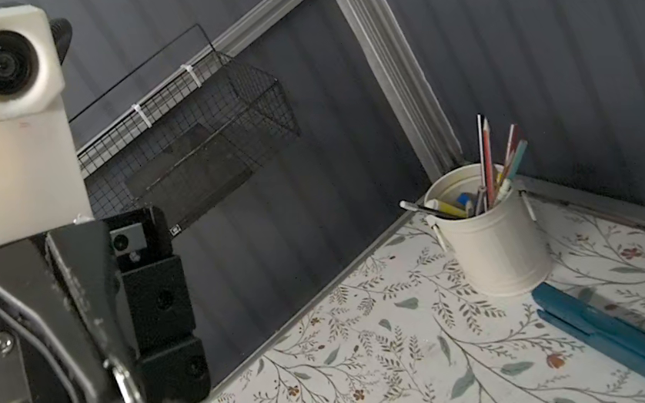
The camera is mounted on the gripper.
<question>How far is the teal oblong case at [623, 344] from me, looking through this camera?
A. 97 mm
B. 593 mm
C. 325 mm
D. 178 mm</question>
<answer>B. 593 mm</answer>
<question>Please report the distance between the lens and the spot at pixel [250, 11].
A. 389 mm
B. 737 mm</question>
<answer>B. 737 mm</answer>
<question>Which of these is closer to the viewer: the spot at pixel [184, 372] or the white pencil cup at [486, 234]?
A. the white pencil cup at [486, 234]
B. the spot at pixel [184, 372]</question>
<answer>B. the spot at pixel [184, 372]</answer>
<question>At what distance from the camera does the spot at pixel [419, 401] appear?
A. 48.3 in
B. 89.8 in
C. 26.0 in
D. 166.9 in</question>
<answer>C. 26.0 in</answer>
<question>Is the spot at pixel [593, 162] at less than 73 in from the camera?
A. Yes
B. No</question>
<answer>A. Yes</answer>
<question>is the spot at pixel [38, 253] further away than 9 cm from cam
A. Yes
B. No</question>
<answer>A. Yes</answer>
